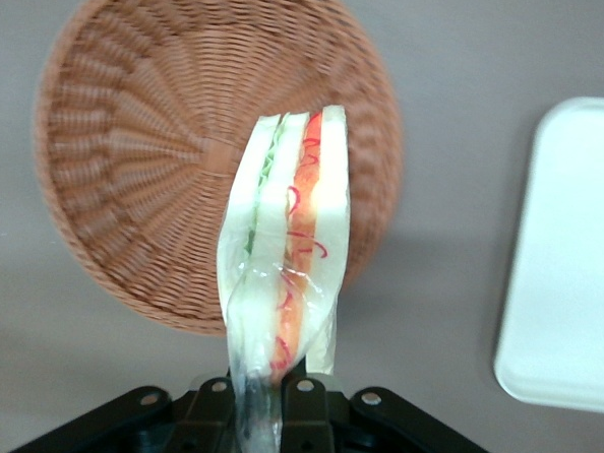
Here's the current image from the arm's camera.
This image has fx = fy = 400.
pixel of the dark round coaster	not in this picture
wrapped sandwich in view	yes
